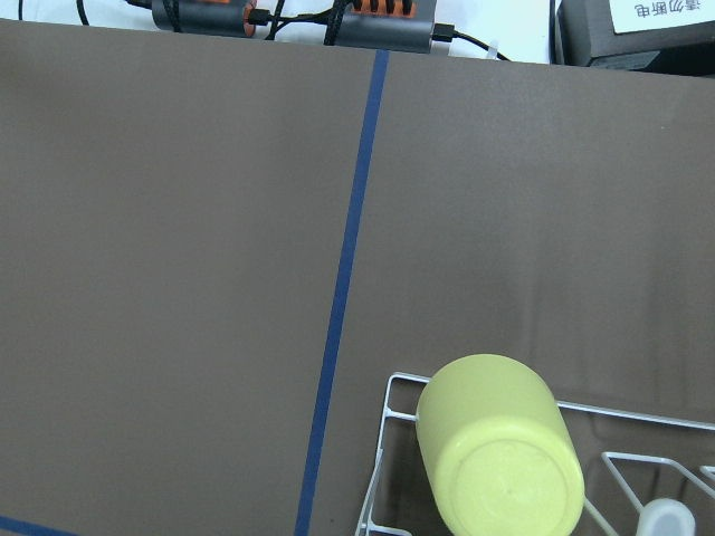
what's the real distance pixel 384,366 to pixel 18,86
Use m.
Approximately 0.377 m.

Along the viewing direction, how far away is pixel 18,86, in m?
Maybe 0.425 m.

how far away is pixel 487,297 from the camera in this shot
Use m.
Its depth is about 0.362 m.

Can you tell how much farther the camera is from pixel 291,45 than from pixel 485,446, in m?
It's 0.202 m deeper.

